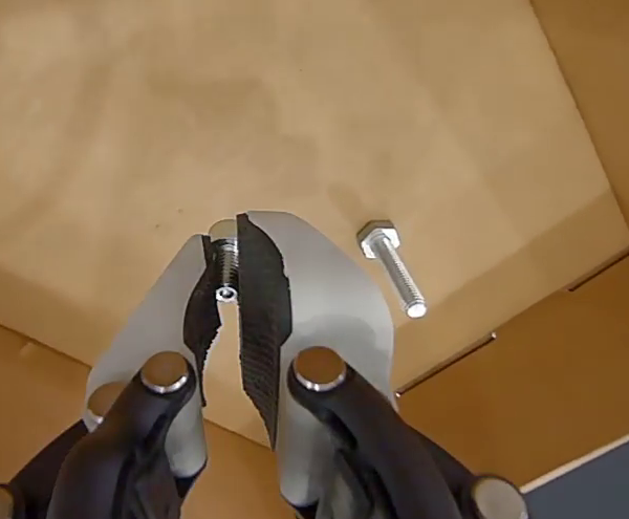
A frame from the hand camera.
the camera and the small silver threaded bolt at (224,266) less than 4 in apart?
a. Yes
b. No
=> b
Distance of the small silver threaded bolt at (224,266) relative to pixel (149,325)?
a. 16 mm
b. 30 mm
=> b
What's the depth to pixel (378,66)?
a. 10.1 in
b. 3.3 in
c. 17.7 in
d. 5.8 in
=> d
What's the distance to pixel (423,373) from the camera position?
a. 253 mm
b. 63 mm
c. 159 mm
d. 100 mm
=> a
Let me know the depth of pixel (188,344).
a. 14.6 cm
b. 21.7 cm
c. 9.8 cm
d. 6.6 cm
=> c
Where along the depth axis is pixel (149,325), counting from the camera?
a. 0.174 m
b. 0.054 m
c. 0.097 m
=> c
